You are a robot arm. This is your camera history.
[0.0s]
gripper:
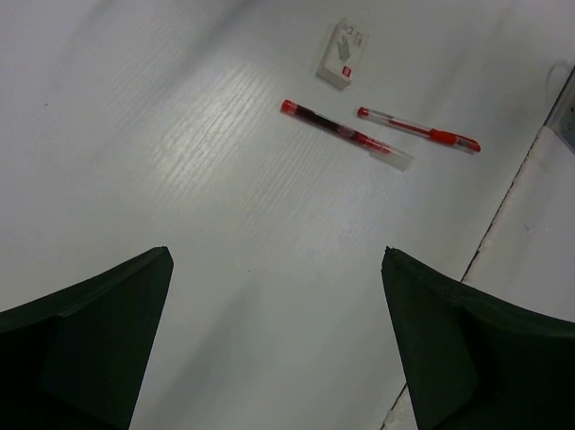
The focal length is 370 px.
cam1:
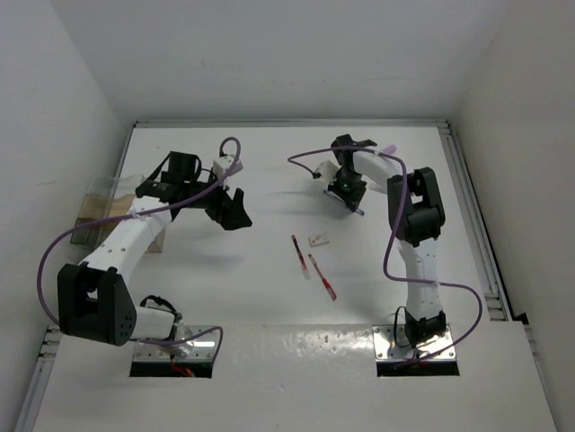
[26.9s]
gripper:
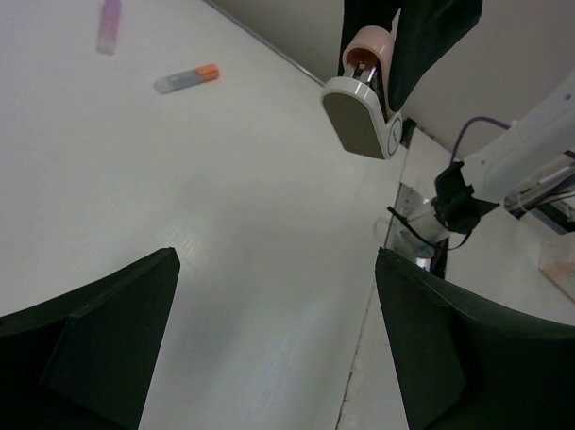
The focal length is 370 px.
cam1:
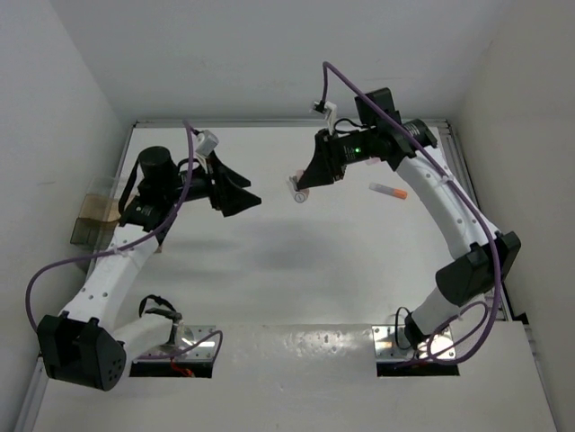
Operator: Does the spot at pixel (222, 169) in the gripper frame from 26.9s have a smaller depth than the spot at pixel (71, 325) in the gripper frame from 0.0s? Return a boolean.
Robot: false
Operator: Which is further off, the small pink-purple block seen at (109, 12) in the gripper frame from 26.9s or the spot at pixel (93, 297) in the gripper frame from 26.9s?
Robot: the small pink-purple block seen at (109, 12) in the gripper frame from 26.9s
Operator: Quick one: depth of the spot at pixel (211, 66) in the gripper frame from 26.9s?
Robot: about 0.620 metres
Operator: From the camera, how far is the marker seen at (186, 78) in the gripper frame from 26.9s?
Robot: about 0.591 metres
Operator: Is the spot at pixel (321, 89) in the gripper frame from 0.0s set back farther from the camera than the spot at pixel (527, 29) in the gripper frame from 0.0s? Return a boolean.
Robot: false
